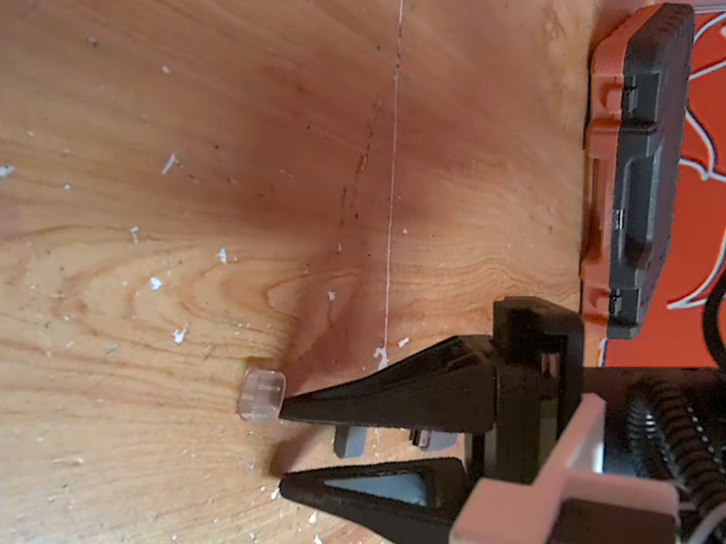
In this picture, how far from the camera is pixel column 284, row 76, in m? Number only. 0.21
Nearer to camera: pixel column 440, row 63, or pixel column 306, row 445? pixel column 306, row 445
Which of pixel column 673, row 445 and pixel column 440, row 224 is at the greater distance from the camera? pixel column 440, row 224
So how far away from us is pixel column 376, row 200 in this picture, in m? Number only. 0.27
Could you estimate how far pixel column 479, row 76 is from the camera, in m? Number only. 0.35
